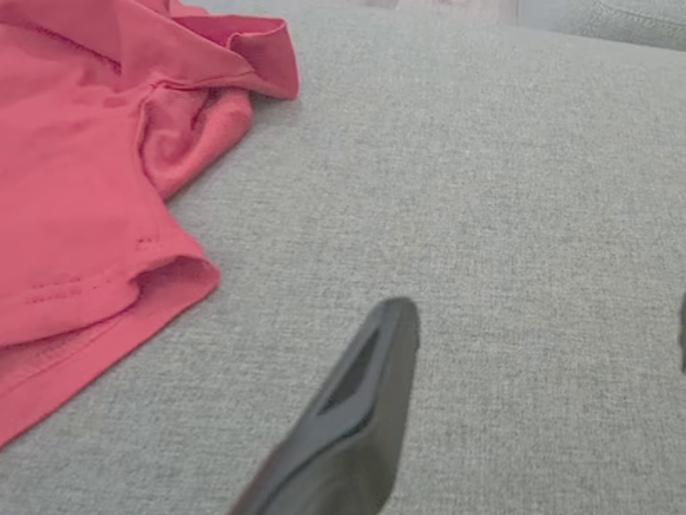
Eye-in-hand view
**Estimate the distance between the camera and point (43, 410).**
215 millimeters

**500 millimeters: is point (38, 74) farther than that from the camera? Reply YES or NO.**
NO

**Estimate the real-world distance between point (28, 132) and point (231, 184).**
75 millimeters

**Distance, point (678, 436) to point (38, 74)?**
287 millimeters

**I'm wondering how far point (43, 410) is from point (469, 331).**
123 millimeters

